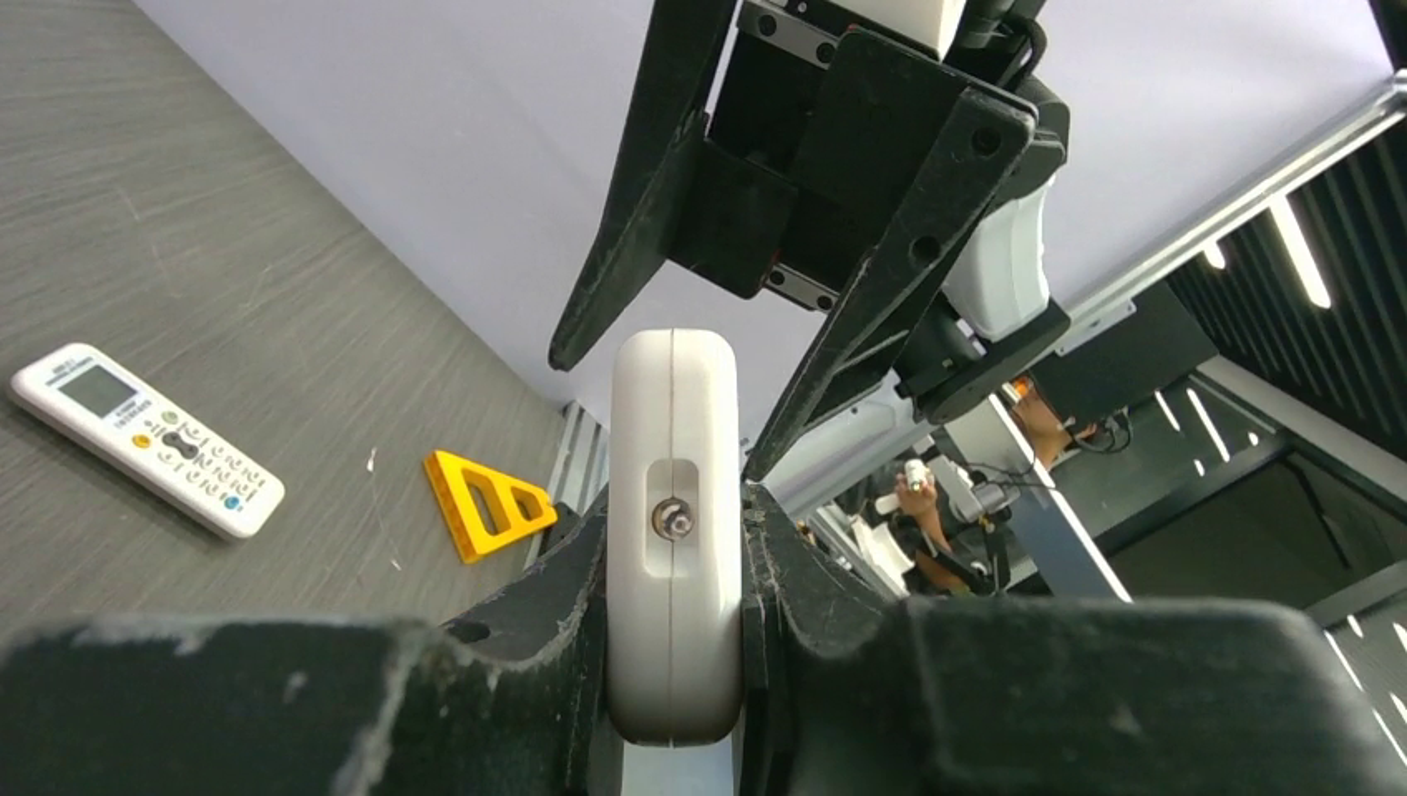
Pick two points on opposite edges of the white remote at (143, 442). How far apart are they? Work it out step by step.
Actual span ≈ 4.6 cm
Endpoints: (124, 472), (171, 402)
Span in pixels = √((171 − 124)² + (472 − 402)²) = 84 px
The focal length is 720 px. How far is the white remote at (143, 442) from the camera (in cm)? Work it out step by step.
Distance = focal length × actual span / span in pixels = 720 × 4.6 / 84 = 39.4 cm
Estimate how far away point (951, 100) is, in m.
0.198
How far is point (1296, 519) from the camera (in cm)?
400.5
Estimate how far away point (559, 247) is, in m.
0.795
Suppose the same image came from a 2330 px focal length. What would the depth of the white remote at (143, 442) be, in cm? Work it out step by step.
Distance = focal length × actual span / span in pixels = 2330 × 4.6 / 84 = 127.6 cm
